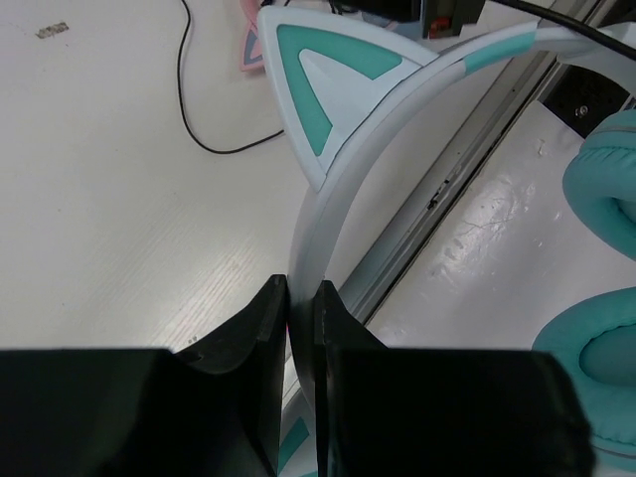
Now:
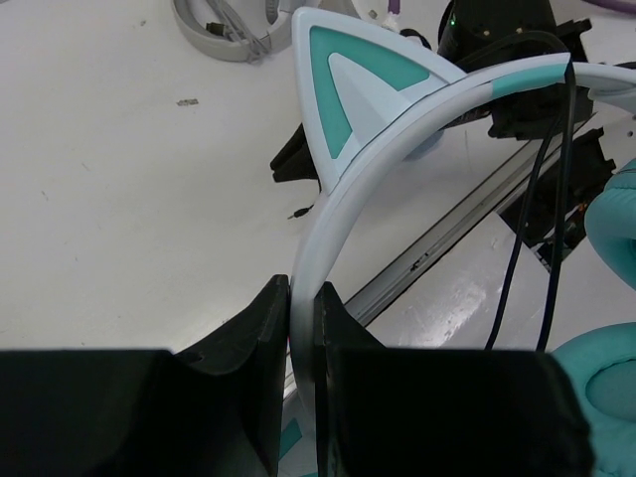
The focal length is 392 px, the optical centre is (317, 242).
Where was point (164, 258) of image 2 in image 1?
[88, 271]
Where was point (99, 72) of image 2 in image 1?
out of view
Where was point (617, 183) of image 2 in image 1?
moved
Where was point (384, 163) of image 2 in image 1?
moved
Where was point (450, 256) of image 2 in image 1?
[480, 179]
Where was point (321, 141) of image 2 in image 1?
moved
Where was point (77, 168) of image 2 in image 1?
out of view
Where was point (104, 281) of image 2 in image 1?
[16, 321]
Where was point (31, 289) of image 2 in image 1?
out of view
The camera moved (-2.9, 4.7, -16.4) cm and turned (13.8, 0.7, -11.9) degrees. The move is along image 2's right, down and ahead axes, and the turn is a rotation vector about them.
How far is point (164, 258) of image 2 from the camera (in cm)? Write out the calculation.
Match in image 1: (88, 271)
Lens distortion: small
Corrected for the turn = (88, 271) rotated by (-13.8, -0.7, 11.9) degrees = (63, 318)
Parallax in x = 63 − 164 = -101 px
Pixels from centre = 63 − 317 = -254 px
Depth = (focal length × move right − pixels from centre × move ahead) ÷ parallax = (392 × (-2.9) − (-254) × (-16.4)) ÷ (-101) = (-1136.8 − 4165.6) ÷ (-101) = -5302.4 ÷ (-101) = 52.5 cm
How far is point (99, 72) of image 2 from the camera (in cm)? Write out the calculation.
Match in image 1: out of view, so can't triangulate
Depth ≈ 58.6 cm
